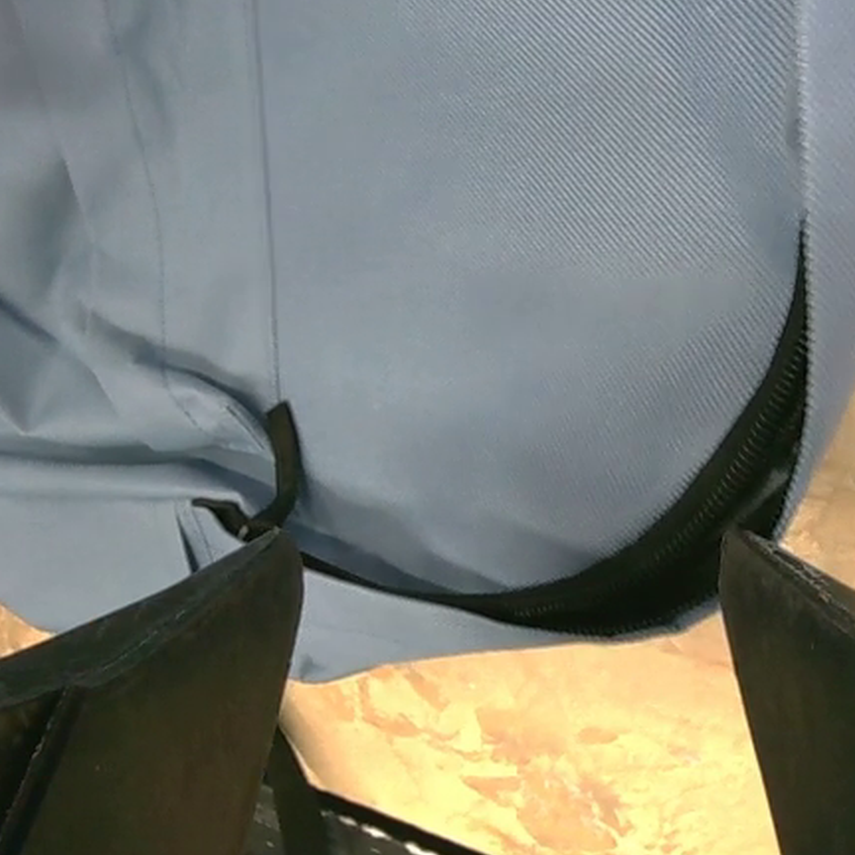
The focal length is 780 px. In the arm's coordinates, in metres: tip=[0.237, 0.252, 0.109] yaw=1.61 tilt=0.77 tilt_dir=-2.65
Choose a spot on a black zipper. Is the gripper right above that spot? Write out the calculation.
Black zipper: at (662, 576)
Going straight down, the gripper lands at: (590, 490)
Error right in the image: about 0.022 m
Error up in the image: about -0.014 m
Image right, in the arm's axes = (cos(yaw), sin(yaw)) = (cos(1.61), sin(1.61)) = (-0.039, 0.999)
Image up, in the arm's axes = (-sin(yaw), cos(yaw)) = (-0.999, -0.039)
Move = error right * image right + error up * image up = 0.022 * (-0.039, 0.999) + (-0.014) * (-0.999, -0.039) = (0.013, 0.023) m
New position = tip + move = (0.237, 0.252) + (0.013, 0.023) = (0.250, 0.275) m
Length of the move = sqrt(0.013^2 + 0.023^2) = 0.026 m
Lined up (within 0.02 m)? 0.026 >= 0.02, so no
